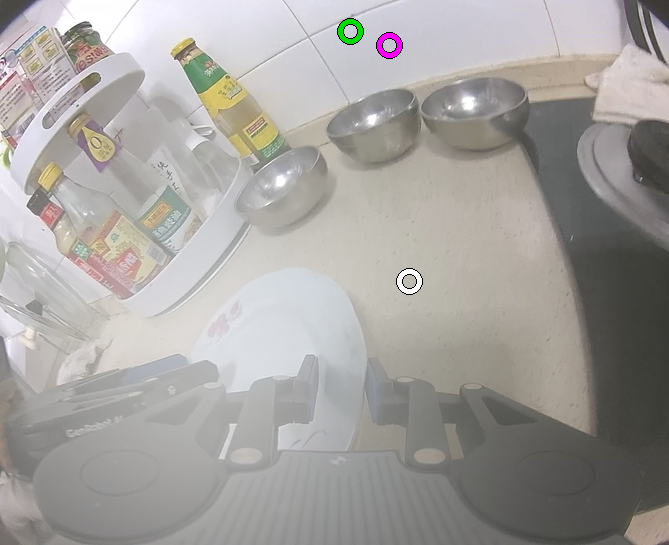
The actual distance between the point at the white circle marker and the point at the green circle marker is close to 346 mm.
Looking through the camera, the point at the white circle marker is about 222 mm away.
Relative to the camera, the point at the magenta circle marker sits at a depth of 312 mm.
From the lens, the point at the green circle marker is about 304 mm away.
